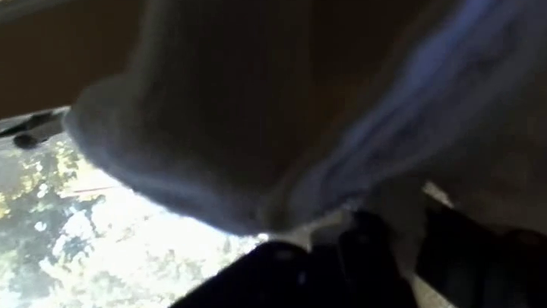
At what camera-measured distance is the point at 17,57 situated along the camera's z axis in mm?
164

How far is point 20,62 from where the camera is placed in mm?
164

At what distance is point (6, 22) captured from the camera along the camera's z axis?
16.2cm

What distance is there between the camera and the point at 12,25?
161 millimetres
